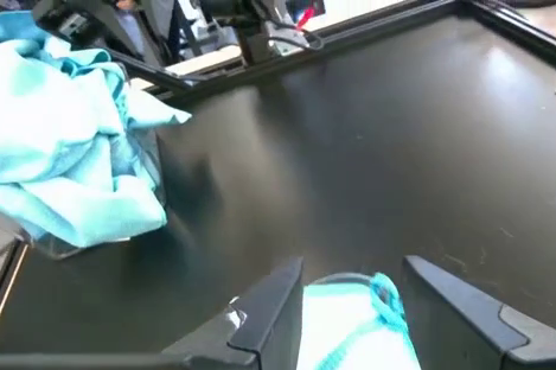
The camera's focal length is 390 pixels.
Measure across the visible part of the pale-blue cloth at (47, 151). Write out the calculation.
True size ≈ 19.4 cm
Endpoints: (14, 217), (100, 50)
Size in the image = √((100 - 14)² + (217 - 50)²) = 188 px
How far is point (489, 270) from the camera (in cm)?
31.4
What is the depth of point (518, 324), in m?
0.067
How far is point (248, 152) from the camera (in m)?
0.513
